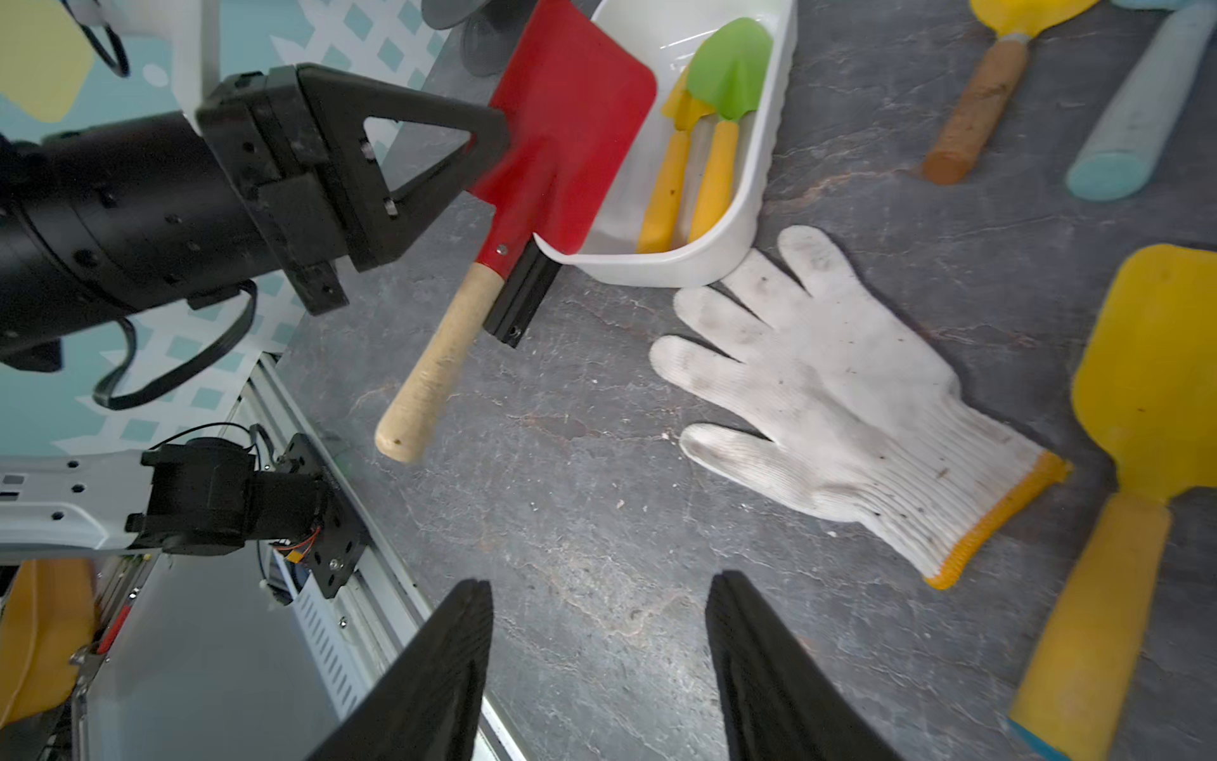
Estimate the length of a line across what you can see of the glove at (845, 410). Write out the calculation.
Real size ≈ 11.7 cm
Endpoints: (765, 496), (917, 335)
Size in the image = √((917 − 765)² + (496 − 335)²) = 221 px
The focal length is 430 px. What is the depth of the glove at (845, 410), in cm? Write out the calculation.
Distance from the camera = focal length × real size ÷ size in the image = 430 × 11.7 ÷ 221 = 22.8 cm
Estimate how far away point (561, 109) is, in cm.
21.1
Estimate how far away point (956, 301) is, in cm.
23.6
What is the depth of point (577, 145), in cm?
21.7
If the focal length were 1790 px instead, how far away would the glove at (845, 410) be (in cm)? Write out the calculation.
Distance from the camera = focal length × real size ÷ size in the image = 1790 × 11.7 ÷ 221 = 94.8 cm
